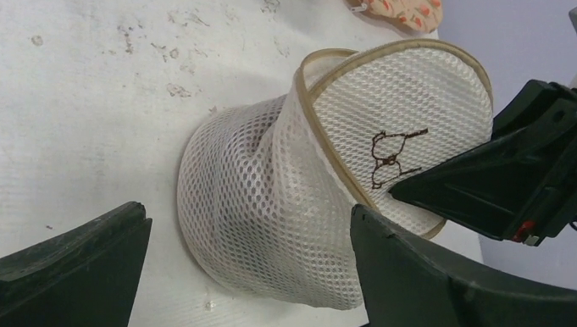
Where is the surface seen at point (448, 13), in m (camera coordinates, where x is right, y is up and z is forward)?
(0.350, 0.328, 0.832)

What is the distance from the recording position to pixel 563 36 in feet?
2.281

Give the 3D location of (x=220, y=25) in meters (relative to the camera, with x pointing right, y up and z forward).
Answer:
(-0.063, 0.128, 0.337)

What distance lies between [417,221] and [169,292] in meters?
0.192

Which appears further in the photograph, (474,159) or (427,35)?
(427,35)

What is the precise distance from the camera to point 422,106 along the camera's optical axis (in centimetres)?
23.6

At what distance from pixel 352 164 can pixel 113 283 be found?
0.178 m

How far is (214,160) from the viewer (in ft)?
0.782

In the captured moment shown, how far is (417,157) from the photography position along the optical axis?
0.853ft

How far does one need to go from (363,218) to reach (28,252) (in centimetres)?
10.3

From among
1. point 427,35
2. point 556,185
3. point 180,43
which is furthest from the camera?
point 427,35

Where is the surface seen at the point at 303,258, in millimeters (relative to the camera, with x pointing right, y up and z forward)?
(8, -55, 211)

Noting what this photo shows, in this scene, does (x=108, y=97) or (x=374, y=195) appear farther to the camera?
(x=374, y=195)

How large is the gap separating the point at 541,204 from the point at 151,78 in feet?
0.932

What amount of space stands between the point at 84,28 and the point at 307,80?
0.160 metres

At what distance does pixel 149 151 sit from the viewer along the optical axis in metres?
0.259

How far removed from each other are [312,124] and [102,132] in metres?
0.145

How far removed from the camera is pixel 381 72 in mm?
217

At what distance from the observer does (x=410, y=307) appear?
9.0 cm

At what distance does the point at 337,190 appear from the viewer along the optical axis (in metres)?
0.190

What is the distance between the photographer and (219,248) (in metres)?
0.243

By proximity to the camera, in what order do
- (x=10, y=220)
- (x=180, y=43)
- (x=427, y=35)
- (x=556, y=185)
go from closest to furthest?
1. (x=10, y=220)
2. (x=556, y=185)
3. (x=180, y=43)
4. (x=427, y=35)

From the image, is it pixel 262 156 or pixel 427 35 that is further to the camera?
pixel 427 35
